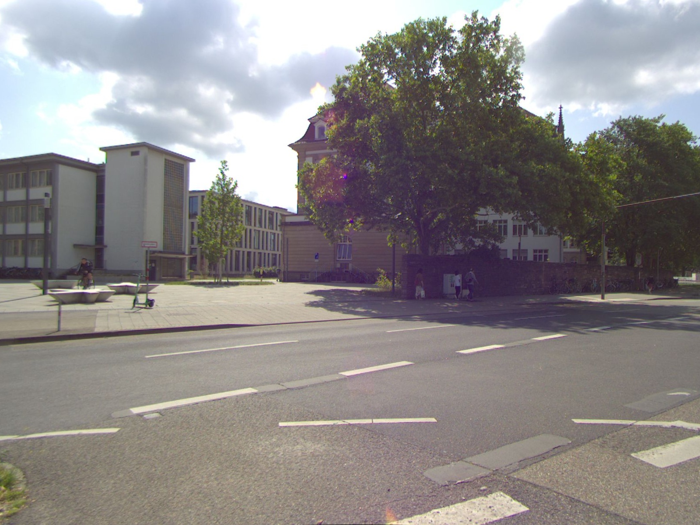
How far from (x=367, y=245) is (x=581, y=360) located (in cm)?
3574

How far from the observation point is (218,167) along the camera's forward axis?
34400 millimetres

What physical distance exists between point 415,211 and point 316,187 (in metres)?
7.07

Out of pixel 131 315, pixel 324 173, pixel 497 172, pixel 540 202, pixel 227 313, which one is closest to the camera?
pixel 131 315

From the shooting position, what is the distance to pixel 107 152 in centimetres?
4405

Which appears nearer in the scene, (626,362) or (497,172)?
(626,362)

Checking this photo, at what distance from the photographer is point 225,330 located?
11280 mm

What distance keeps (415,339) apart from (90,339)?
7.33m

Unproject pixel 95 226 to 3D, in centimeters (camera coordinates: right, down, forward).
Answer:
(-2619, -351, 4495)

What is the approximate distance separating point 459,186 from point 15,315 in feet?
57.9

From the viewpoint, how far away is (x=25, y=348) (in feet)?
27.7

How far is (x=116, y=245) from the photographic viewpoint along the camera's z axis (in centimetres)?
4348

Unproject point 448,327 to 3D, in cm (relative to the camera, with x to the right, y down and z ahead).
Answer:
(268, 170, 1169)

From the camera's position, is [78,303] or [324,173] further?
[324,173]

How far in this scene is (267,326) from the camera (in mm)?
12020

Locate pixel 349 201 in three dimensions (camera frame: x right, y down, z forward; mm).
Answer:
(-26, -3455, 25219)

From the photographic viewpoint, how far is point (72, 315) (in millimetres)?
12906

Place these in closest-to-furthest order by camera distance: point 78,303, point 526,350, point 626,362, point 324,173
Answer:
point 626,362 < point 526,350 < point 78,303 < point 324,173

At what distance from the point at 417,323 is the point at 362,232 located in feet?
99.8

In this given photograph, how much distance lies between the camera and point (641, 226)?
39331mm

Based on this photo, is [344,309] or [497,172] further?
[497,172]

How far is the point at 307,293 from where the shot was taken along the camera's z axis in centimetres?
2257

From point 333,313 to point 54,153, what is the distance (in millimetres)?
38818
